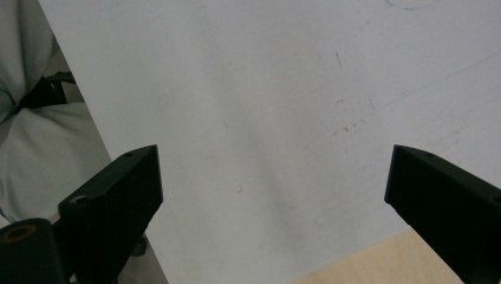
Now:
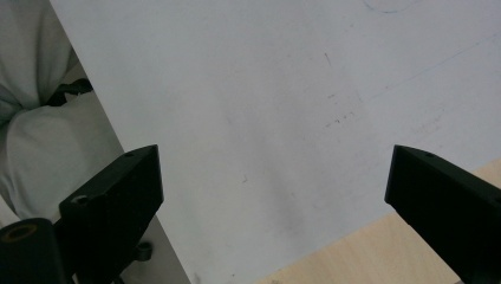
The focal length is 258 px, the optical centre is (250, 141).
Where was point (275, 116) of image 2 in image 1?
[277, 121]
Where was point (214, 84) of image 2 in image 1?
[210, 83]
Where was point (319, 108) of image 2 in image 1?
[326, 114]
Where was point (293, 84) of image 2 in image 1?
[299, 86]
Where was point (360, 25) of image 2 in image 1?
[377, 22]
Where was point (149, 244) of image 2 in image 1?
[145, 240]
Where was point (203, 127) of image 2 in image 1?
[197, 130]
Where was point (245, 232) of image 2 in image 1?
[238, 247]
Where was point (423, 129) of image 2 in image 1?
[441, 142]
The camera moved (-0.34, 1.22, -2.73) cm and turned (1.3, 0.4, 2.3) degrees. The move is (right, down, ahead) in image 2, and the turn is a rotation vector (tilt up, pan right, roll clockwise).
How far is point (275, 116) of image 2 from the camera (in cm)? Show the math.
In image 1: (277, 121)
Lens distortion: small
With the camera's turn undone = (277, 121) rotated by (-1.3, -0.4, -2.3) degrees = (274, 126)
Disparity in y = 126 − 116 = 10 px
Pixels from centre = 126 − 141 = -15 px
Depth = (focal length × move down − pixels from centre × move ahead) ÷ disparity = (258 × 1.22 − (-15) × (-2.73)) ÷ 10 = (314.76 − 40.95) ÷ 10 = 273.81 ÷ 10 = 27.4 cm
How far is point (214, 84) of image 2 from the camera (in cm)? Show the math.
In image 1: (210, 83)
Lens distortion: small
With the camera's turn undone = (210, 83) rotated by (-1.3, -0.4, -2.3) degrees = (206, 91)
Disparity in x = 206 − 214 = -8 px, too small to triangulate
Depth by eye ≈ 27.2 cm
